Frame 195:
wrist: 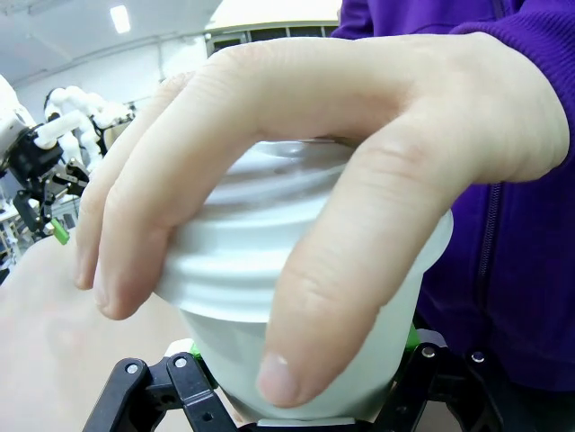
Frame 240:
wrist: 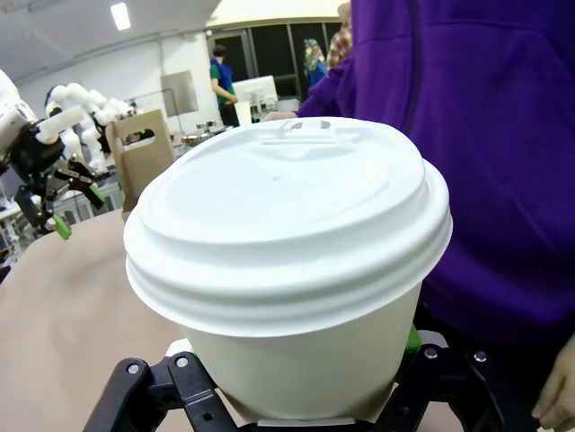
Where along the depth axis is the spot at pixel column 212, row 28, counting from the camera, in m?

5.301m

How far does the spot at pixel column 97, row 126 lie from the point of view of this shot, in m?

2.348m

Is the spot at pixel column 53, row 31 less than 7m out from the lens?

yes

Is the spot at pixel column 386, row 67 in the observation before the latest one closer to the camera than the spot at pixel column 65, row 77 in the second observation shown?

yes

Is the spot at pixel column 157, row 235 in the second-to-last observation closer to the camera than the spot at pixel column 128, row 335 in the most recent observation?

yes

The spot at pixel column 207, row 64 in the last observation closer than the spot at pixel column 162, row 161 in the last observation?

no

